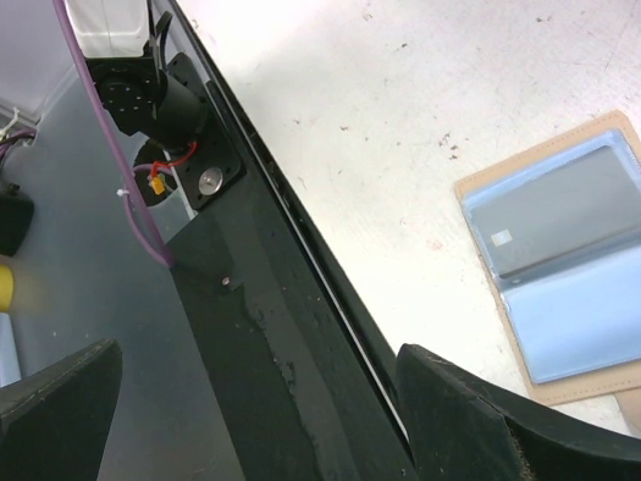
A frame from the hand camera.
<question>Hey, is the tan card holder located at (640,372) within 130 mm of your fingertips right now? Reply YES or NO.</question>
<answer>NO</answer>
